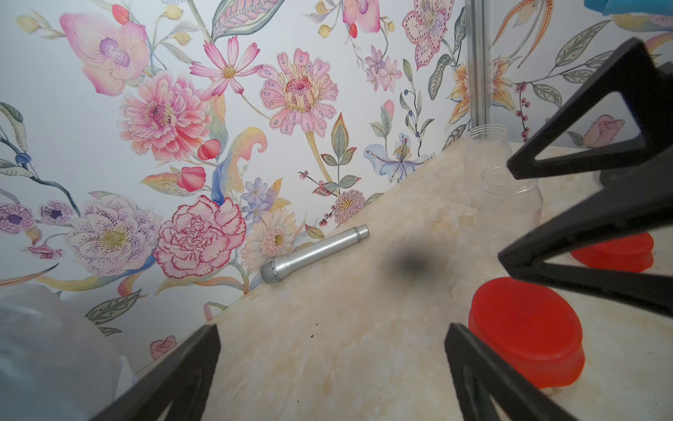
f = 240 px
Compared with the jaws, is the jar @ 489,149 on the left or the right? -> Right.
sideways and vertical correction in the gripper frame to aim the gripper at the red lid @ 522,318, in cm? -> Right by 13.7 cm, down by 5.7 cm.
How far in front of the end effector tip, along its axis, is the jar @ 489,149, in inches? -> 12.4 in.
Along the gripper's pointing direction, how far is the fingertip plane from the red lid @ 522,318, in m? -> 0.055 m.
